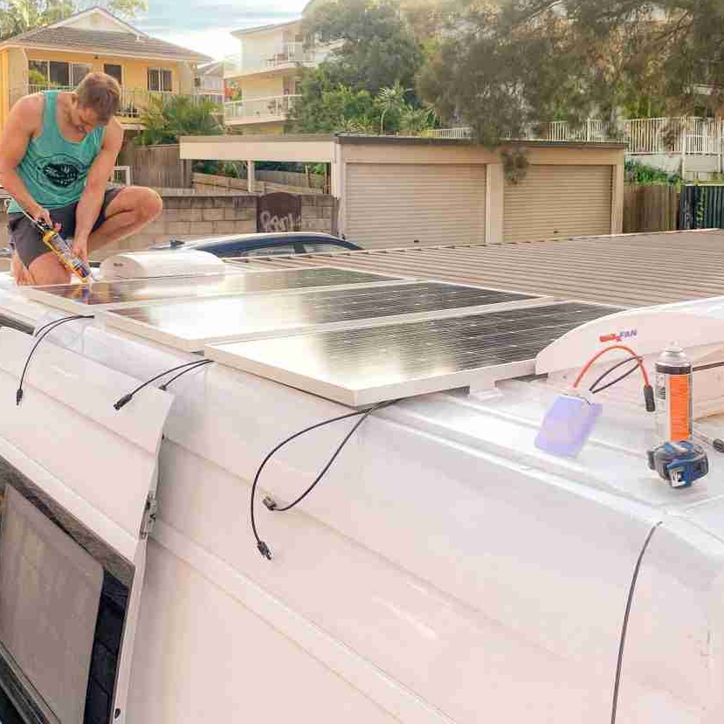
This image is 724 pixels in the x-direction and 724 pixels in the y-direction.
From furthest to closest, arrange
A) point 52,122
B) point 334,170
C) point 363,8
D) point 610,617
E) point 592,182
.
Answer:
point 363,8, point 592,182, point 334,170, point 52,122, point 610,617

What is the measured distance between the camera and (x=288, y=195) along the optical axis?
55.2ft

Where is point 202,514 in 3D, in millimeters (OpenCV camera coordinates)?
(-268, 256, 1833)

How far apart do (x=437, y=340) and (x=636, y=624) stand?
1.07 metres

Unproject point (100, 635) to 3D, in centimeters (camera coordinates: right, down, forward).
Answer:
(-47, 49, 195)

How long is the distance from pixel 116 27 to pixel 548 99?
30.2 m

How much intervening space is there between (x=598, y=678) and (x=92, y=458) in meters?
1.22

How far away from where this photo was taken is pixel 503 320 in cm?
235

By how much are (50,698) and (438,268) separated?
2.28 meters

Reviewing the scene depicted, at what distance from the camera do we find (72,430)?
2170 millimetres

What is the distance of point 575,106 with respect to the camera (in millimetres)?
23465

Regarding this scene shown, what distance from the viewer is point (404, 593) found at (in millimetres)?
1367

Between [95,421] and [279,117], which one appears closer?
[95,421]

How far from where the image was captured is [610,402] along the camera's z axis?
157 cm

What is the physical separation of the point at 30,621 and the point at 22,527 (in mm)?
209

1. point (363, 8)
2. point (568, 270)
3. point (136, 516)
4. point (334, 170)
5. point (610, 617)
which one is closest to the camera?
point (610, 617)

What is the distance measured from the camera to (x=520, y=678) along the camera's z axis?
1191 mm

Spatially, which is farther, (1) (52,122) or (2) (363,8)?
(2) (363,8)

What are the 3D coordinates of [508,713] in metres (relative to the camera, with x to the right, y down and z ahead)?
(0.16, 0.39, 1.20)

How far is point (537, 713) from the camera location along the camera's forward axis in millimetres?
1165

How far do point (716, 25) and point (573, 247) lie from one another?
16816 mm

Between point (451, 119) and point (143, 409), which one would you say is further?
point (451, 119)

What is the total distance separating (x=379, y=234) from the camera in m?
20.0
